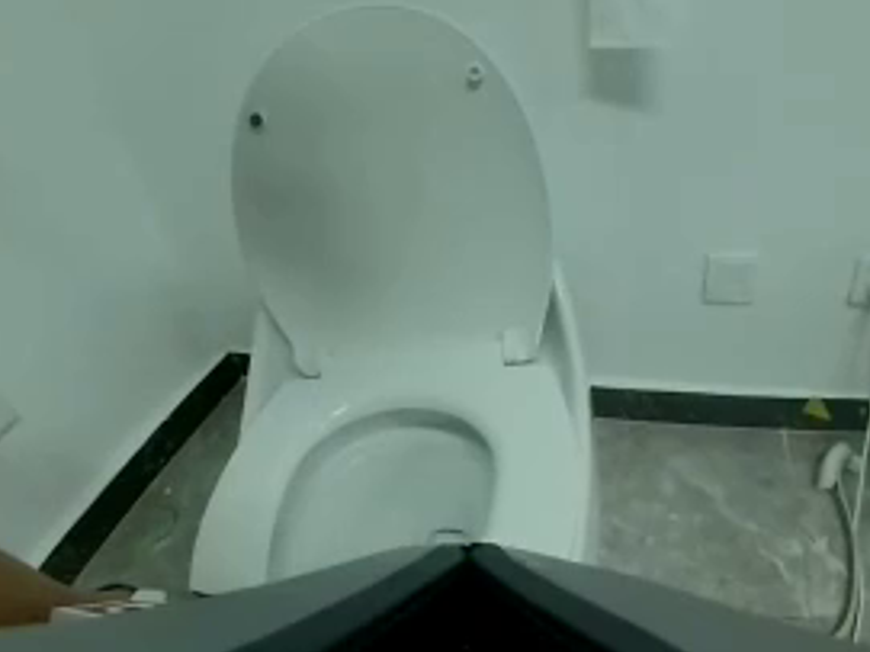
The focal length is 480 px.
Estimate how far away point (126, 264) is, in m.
1.02
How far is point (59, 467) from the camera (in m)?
0.85
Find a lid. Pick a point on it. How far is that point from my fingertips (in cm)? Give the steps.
Where the fingertips would meet: pixel (444, 549), depth: about 10.7 cm
Lid: pixel (393, 220), depth: about 53.5 cm
Ahead = object depth - fingertip depth = 53.5 - 10.7 = 42.8 cm
Right of the fingertips: about -8.4 cm
Down from the fingertips: about -16.8 cm
Straight-line distance = sqrt(ahead^2 + right^2 + down^2) = sqrt(42.8^2 + (-8.4)^2 + (-16.8)^2) = 46.7 cm
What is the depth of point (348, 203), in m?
0.53
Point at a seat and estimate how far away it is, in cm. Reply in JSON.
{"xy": [515, 409], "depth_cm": 50.8}
